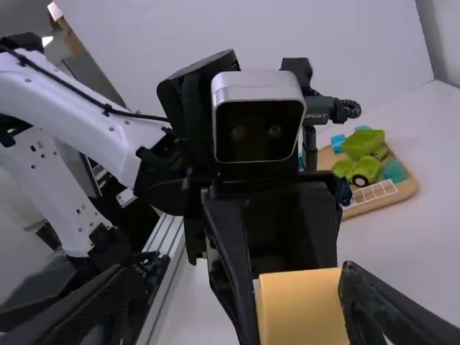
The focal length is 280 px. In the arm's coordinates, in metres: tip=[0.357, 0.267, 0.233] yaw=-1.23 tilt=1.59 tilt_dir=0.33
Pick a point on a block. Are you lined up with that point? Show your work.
Block: at (302, 310)
Going straight down, the gripper lands at: (255, 309)
Offset right in the picture ≈ 0.016 m
Offset up in the picture ≈ -0.003 m
Picture right, in the arm's axes = (cos(yaw), sin(yaw)) = (cos(-1.23), sin(-1.23)) = (0.334, -0.942)
Picture up, in the arm's axes = (-sin(yaw), cos(yaw)) = (0.942, 0.334)
Move = offset right × picture right + offset up × picture up = 0.016 × (0.334, -0.942) + (-0.003) × (0.942, 0.334) = (0.003, -0.016) m
New position = tip + move = (0.357, 0.267) + (0.003, -0.016) = (0.360, 0.251) m
Distance to move = √(0.003² + (-0.016)²) = 0.016 m
Lined up (within 0.02 m)? 0.016 < 0.02, so yes
